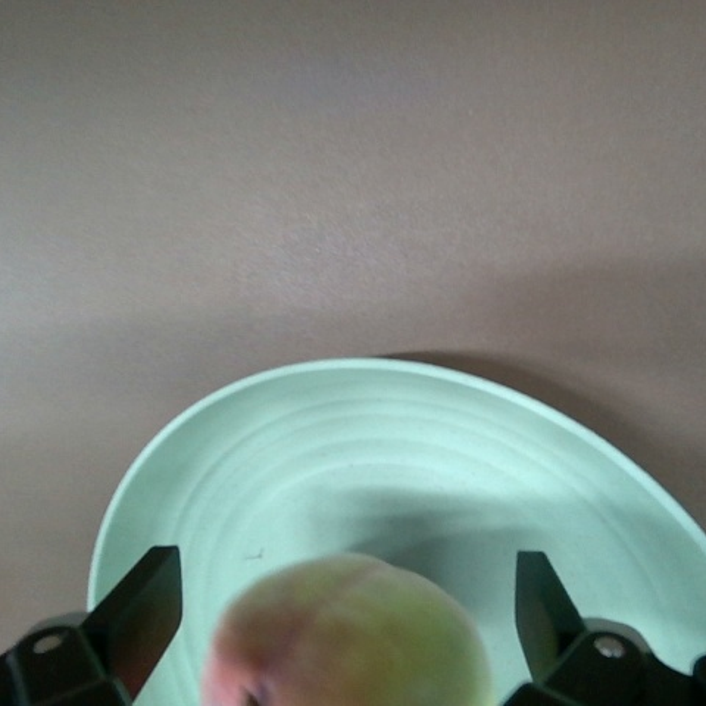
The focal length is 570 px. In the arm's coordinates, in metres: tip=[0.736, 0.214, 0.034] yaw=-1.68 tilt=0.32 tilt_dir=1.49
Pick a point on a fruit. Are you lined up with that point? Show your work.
Fruit: at (344, 628)
Spot straight below the gripper: (354, 562)
Offset right in the image ≈ 0.008 m
Offset up in the image ≈ -0.003 m
Image right, in the arm's axes = (cos(yaw), sin(yaw)) = (cos(-1.68), sin(-1.68)) = (-0.109, -0.994)
Image up, in the arm's axes = (-sin(yaw), cos(yaw)) = (0.994, -0.109)
Move = offset right · image right + offset up · image up = 0.008 · (-0.109, -0.994) + (-0.003) · (0.994, -0.109) = (-0.004, -0.008) m
Target = tip + move = (0.736, 0.214) + (-0.004, -0.008) = (0.732, 0.206) m
Length of the move = √((-0.004)² + (-0.008)²) = 0.009 m
Lined up (within 0.02 m)? 0.009 < 0.02, so yes
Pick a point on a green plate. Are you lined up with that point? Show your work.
Green plate: at (433, 469)
Spot straight below the gripper: (354, 562)
Offset right in the image ≈ 0.016 m
Offset up in the image ≈ 0.019 m
Image right, in the arm's axes = (cos(yaw), sin(yaw)) = (cos(-1.68), sin(-1.68)) = (-0.109, -0.994)
Image up, in the arm's axes = (-sin(yaw), cos(yaw)) = (0.994, -0.109)
Move = offset right · image right + offset up · image up = 0.016 · (-0.109, -0.994) + 0.019 · (0.994, -0.109) = (0.017, -0.018) m
Target = tip + move = (0.736, 0.214) + (0.017, -0.018) = (0.753, 0.196) m
Length of the move = √(0.017² + (-0.018)²) = 0.025 m
Lined up (within 0.02 m)? 0.025 ≥ 0.02, so no
